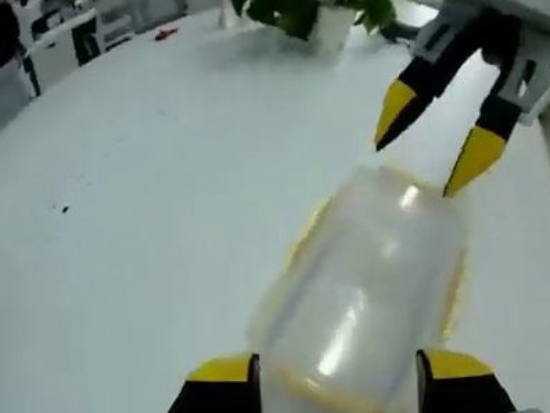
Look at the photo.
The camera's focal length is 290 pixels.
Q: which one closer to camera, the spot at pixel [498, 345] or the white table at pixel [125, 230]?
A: The spot at pixel [498, 345].
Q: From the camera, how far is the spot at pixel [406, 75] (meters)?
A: 0.171m.
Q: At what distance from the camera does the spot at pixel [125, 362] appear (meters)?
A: 0.204m.
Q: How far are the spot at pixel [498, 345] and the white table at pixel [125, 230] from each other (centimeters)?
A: 38.9cm.
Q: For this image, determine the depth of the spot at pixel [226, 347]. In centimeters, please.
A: 21.4cm.
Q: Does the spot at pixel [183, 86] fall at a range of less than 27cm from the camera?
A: No.
